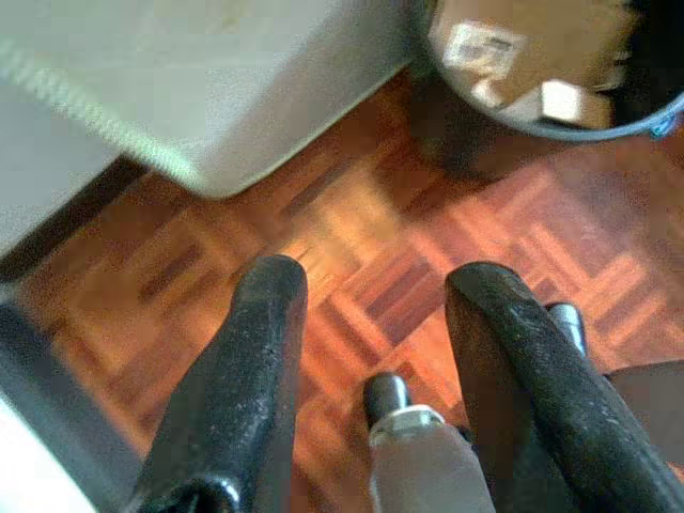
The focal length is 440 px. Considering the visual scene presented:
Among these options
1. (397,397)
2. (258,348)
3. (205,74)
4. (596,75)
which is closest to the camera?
(258,348)

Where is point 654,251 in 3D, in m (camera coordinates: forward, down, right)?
(0.623, -0.008, 0.452)

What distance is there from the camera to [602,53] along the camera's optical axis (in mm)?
424

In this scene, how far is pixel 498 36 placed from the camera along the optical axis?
46.0 centimetres

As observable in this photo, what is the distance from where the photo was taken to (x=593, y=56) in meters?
0.428

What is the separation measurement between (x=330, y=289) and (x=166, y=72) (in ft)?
1.307

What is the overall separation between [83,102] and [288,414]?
274 mm

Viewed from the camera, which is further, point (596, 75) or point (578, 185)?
point (578, 185)

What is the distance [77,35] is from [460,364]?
0.253 m

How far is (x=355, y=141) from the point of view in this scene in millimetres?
635

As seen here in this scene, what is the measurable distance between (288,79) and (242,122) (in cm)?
5.9

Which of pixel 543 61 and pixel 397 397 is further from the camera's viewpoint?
pixel 397 397

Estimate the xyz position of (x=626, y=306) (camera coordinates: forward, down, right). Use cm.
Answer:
(62.2, 7.1, 41.1)

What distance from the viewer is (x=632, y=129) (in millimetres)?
365

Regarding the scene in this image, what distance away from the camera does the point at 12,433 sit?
0.528 metres

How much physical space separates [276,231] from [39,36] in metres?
0.434

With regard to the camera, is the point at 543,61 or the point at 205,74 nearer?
the point at 205,74

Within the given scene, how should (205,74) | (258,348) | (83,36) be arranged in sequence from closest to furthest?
(258,348) → (83,36) → (205,74)

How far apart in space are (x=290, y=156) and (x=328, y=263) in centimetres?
16.5

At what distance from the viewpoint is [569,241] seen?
0.629 meters

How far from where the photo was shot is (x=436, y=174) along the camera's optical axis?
2.082 feet

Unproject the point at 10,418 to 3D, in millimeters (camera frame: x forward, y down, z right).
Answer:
(531, 199, -413)

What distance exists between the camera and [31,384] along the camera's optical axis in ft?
1.795
